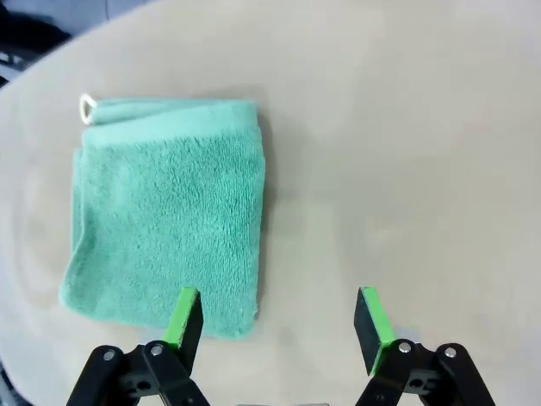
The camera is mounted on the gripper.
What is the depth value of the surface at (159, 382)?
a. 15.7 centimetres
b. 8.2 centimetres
b.
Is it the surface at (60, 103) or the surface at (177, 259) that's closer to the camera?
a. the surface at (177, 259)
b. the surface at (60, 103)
a.
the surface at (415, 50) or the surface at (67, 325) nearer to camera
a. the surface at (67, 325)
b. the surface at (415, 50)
b.
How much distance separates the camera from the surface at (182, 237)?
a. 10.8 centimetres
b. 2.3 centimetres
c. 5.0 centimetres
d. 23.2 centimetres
d.
